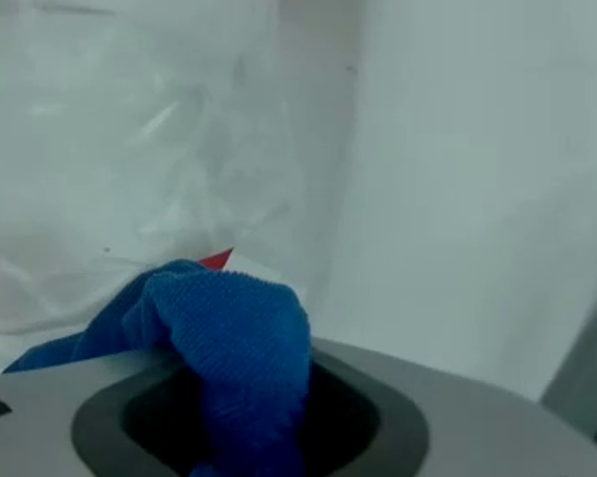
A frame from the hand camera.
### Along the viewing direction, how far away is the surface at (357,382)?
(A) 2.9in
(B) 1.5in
A

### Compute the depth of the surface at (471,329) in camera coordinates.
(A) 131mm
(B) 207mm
B

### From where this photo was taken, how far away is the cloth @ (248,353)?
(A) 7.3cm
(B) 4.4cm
A

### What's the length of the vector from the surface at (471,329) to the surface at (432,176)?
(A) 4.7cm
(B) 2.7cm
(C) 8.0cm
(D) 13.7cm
D

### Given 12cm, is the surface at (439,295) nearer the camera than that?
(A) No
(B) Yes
A

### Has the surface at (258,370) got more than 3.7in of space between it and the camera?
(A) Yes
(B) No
B

